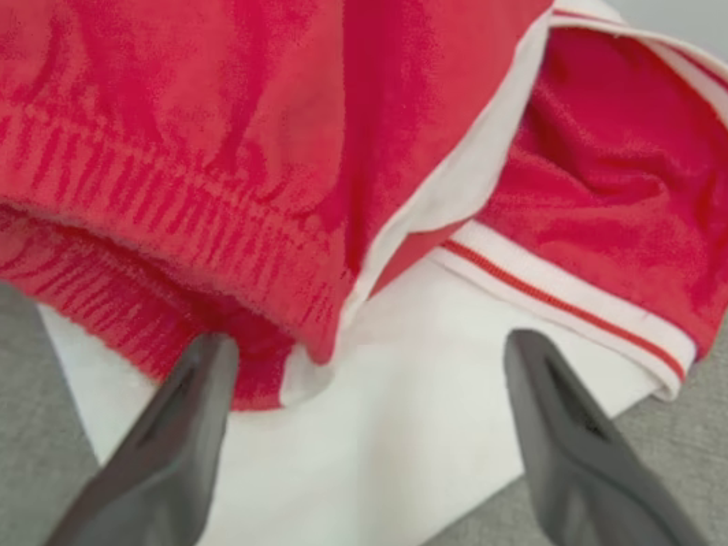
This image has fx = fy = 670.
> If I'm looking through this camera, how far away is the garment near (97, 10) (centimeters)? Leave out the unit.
10.0
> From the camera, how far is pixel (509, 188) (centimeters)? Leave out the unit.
18.9
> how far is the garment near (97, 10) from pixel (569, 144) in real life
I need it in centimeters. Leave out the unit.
13.8
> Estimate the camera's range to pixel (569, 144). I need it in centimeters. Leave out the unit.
19.5
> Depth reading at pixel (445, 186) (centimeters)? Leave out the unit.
14.3
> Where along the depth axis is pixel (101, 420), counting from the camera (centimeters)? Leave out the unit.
13.5
